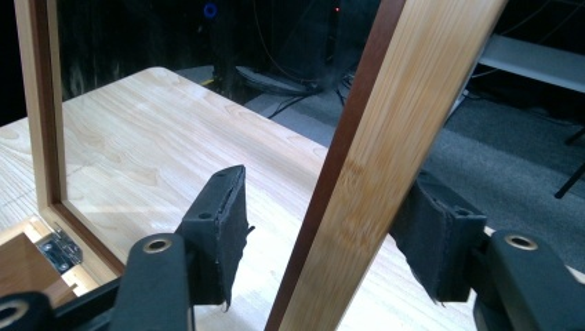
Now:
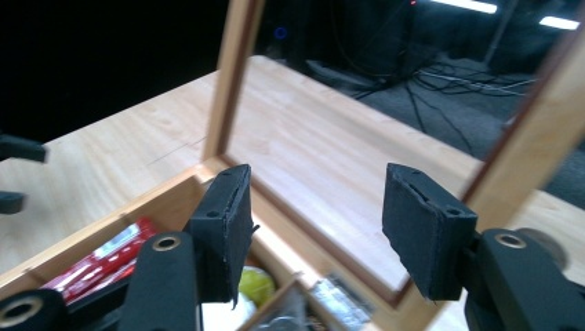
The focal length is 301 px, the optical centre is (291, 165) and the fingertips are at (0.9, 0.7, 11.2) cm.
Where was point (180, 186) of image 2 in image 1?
[6, 247]
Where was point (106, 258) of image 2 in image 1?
out of view
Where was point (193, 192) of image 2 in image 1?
[27, 253]
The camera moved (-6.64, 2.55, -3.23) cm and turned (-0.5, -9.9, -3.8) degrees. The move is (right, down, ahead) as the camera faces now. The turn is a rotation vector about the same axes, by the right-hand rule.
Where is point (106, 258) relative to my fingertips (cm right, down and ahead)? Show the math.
Match in image 1: out of view, so can't triangulate
Estimated depth: about 23.4 cm
Right of the camera = (x - centre x) * depth / focal length = (106 - 291) * 23.4 / 301 = -14.4 cm
Down from the camera = (y - centre y) * depth / focal length = (258 - 165) * 23.4 / 301 = 7.2 cm
Offset = (right, down, depth) - fingertips = (-14.4, 7.2, 23.4) - (0.9, 0.7, 11.2) = (-15.3, 6.5, 12.2) cm
Is that point where the fingertips would close? no
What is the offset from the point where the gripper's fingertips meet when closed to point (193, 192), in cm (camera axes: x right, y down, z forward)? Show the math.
Match in image 1: (27, 253)
Lens distortion: small
Corrected for the turn = (27, 253) rotated by (0.5, 9.9, 3.8) degrees = (104, 226)
Shift in x = 104 - 193 = -89 px
Pixels from centre = 104 - 291 = -187 px
Depth = (focal length * move right - pixels from centre * move ahead) / shift = (301 * (-6.64) - (-187) * (-3.23)) / (-89) = (-1998.64 - 604.01) / (-89) = -2602.65 / (-89) = 29.2 cm
Right of the camera = (x - centre x) * depth / focal length = (193 - 291) * 29.2 / 301 = -9.5 cm
Down from the camera = (y - centre y) * depth / focal length = (192 - 165) * 29.2 / 301 = 2.6 cm
Offset = (right, down, depth) - fingertips = (-9.5, 2.6, 29.2) - (0.9, 0.7, 11.2) = (-10.4, 1.9, 18.0) cm
Is that point where the fingertips would close? no
